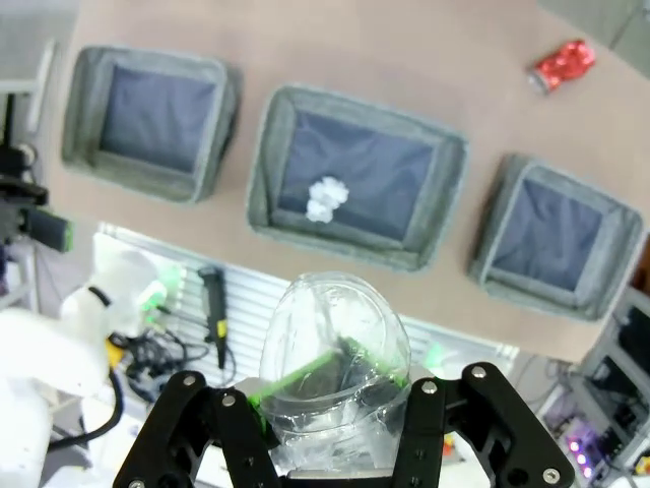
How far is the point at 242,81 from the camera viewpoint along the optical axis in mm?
535

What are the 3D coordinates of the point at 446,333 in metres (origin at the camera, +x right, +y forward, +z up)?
(0.280, 0.813, -0.182)

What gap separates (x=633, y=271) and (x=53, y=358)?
2.187m

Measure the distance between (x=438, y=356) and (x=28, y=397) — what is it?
32.92 inches

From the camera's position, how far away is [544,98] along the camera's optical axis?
0.500 metres

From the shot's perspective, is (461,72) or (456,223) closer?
(461,72)

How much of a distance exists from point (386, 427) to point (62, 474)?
125.5cm

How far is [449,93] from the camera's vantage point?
51.8 cm

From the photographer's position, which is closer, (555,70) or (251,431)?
(251,431)

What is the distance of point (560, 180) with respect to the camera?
0.524m

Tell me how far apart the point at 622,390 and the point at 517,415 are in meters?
2.075

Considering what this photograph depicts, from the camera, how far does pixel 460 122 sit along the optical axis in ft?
1.742

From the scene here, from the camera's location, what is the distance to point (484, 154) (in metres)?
0.543

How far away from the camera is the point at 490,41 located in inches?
18.92

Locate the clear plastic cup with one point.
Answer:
[335, 337]

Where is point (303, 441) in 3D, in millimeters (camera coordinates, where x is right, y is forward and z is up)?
(-6, 97, -53)

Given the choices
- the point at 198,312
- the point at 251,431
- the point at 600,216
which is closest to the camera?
the point at 251,431

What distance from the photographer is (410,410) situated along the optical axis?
9.6cm
